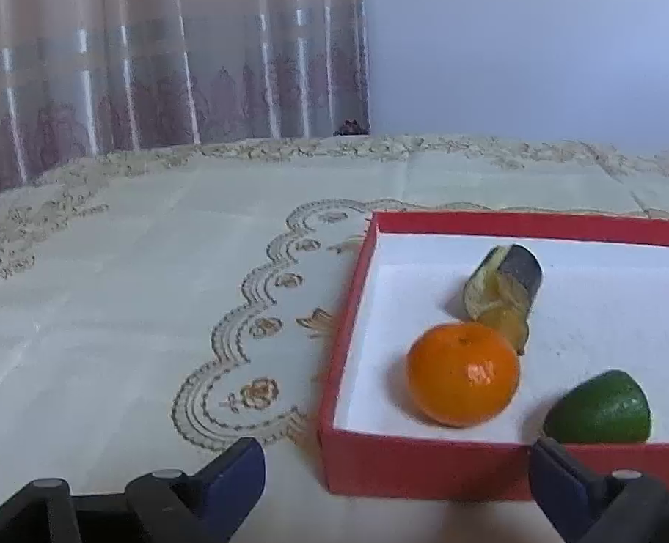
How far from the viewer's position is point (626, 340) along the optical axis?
24.4 centimetres

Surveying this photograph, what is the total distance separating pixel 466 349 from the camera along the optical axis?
197mm

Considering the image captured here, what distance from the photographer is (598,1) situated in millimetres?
920

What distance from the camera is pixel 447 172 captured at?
49.7 cm

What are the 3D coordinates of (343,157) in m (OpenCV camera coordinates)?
(0.008, -0.118, 0.555)

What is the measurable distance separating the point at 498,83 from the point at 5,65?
0.971m

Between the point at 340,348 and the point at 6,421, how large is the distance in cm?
17.1

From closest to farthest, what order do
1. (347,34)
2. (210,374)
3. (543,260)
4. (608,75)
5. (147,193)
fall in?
(210,374) < (543,260) < (147,193) < (608,75) < (347,34)

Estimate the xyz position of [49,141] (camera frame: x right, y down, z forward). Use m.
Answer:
(-0.459, -0.212, 0.776)

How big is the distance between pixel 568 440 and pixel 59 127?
845 millimetres

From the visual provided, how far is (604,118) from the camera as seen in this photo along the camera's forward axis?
1.022 meters

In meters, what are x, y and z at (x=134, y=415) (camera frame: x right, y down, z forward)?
(-0.091, 0.063, 0.230)

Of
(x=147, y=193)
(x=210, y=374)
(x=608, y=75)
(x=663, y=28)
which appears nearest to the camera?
(x=210, y=374)

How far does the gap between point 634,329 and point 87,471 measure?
0.879ft

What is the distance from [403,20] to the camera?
1177mm

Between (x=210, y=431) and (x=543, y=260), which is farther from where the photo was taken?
(x=543, y=260)

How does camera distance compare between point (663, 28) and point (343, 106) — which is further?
point (343, 106)

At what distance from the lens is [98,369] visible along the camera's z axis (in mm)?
262

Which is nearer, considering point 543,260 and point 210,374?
point 210,374

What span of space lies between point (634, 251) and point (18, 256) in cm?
45.9

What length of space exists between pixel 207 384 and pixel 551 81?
1.061m

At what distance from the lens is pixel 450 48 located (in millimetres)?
1146

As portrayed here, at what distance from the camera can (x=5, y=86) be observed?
0.705 metres
